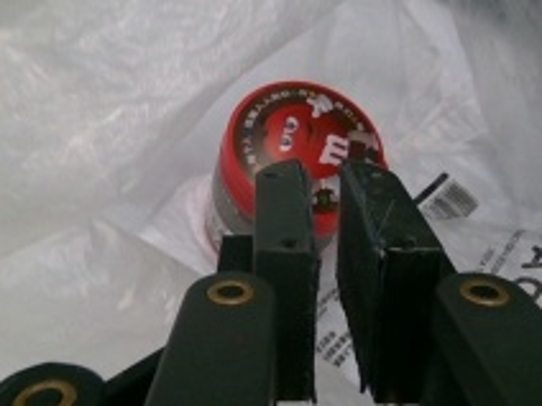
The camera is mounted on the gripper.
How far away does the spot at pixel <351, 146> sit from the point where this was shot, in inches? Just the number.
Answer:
8.6
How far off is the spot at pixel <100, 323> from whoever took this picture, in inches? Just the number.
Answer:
9.5
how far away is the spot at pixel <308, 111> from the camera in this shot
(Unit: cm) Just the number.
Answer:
22.2
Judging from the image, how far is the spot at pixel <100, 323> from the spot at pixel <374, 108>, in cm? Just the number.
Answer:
19.0
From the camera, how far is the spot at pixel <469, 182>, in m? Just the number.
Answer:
0.315
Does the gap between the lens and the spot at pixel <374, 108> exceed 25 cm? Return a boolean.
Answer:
True
